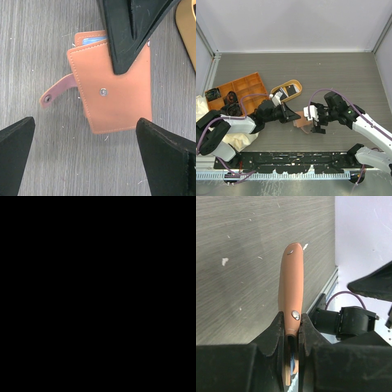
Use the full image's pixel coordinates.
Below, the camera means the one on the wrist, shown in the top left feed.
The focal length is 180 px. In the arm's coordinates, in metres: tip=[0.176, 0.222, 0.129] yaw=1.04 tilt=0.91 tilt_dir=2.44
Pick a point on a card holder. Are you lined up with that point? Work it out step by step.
Card holder: at (116, 98)
Spot straight below the gripper: (67, 113)
Error right in the picture ≈ 0.040 m
Error up in the picture ≈ 0.020 m
Picture right, in the arm's axes = (cos(yaw), sin(yaw)) = (cos(1.04), sin(1.04)) = (0.506, 0.862)
Picture up, in the arm's axes = (-sin(yaw), cos(yaw)) = (-0.862, 0.506)
Move = error right * picture right + error up * picture up = 0.040 * (0.506, 0.862) + 0.020 * (-0.862, 0.506) = (0.003, 0.045) m
Target = tip + move = (0.176, 0.222) + (0.003, 0.045) = (0.179, 0.267) m
Length of the move = sqrt(0.003^2 + 0.045^2) = 0.045 m
Lined up (within 0.02 m)? 0.045 >= 0.02, so no
